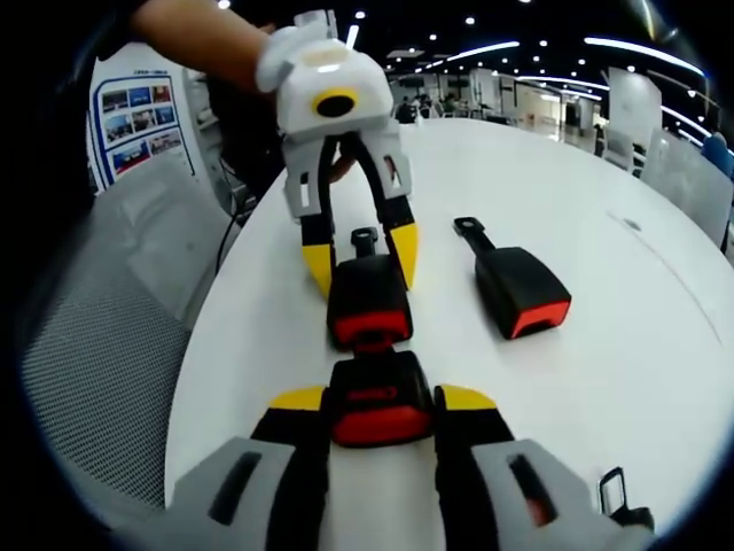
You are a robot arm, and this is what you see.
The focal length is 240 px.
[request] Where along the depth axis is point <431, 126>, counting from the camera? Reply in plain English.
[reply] Relative to the camera, point <431, 126> sits at a depth of 37.5 inches.
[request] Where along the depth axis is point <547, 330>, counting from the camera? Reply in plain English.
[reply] Relative to the camera, point <547, 330> sits at a depth of 5.3 inches.
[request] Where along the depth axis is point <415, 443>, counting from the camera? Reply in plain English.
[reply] Relative to the camera, point <415, 443> sits at a depth of 4.1 inches.
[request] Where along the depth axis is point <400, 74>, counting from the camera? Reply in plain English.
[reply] Relative to the camera, point <400, 74> sits at a depth of 179.7 inches.
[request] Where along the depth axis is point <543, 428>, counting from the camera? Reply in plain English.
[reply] Relative to the camera, point <543, 428> sits at a depth of 3.6 inches.
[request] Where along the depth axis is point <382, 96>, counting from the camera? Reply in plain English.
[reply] Relative to the camera, point <382, 96> sits at a depth of 4.3 inches.
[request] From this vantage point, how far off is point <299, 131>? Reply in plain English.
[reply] The depth of point <299, 131> is 4.8 inches.
